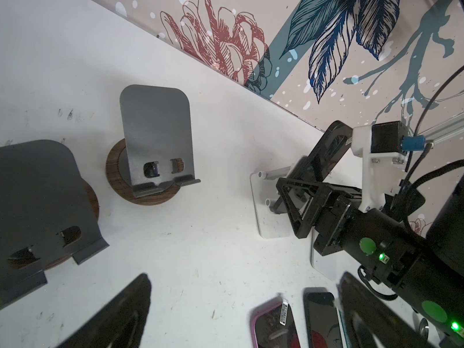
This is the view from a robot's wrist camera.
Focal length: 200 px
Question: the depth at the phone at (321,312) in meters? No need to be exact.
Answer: 0.32 metres

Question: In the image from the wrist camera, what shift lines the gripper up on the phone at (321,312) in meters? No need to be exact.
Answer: right 0.13 metres, then down 0.25 metres

